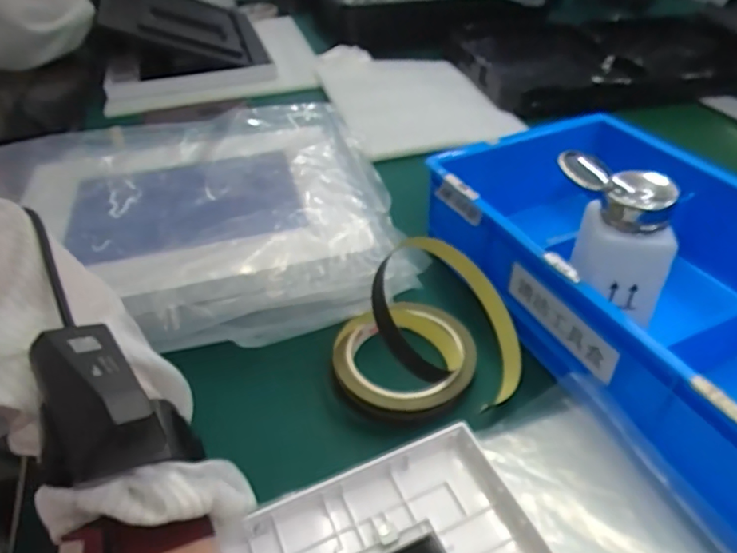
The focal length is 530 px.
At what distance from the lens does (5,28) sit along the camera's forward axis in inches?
30.94

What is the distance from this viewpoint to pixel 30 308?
257 millimetres

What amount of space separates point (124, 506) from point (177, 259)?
24.5 centimetres

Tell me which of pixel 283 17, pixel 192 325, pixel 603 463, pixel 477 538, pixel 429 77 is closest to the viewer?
pixel 477 538

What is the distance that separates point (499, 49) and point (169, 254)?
29.53 inches

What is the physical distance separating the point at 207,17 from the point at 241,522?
1.05 metres

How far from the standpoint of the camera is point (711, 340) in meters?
0.39

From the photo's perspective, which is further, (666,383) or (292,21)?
(292,21)

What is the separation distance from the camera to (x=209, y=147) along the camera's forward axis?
60.2cm

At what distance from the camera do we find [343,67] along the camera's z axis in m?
0.87

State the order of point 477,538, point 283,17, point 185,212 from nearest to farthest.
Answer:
1. point 477,538
2. point 185,212
3. point 283,17

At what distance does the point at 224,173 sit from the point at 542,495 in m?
0.41

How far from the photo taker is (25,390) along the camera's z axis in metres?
0.23

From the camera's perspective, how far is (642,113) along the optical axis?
0.73 metres

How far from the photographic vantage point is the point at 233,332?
38.9 centimetres

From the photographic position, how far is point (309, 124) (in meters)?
0.62

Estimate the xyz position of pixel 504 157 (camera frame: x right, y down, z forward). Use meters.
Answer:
(0.120, -0.106, 0.468)

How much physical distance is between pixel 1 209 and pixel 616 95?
73.4cm

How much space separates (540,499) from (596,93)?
61.9cm

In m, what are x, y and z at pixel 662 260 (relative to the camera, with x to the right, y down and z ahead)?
(0.172, -0.009, 0.310)

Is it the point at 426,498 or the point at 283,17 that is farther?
the point at 283,17

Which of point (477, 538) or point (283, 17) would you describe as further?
point (283, 17)

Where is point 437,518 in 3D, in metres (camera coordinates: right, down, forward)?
(0.037, 0.130, 0.286)
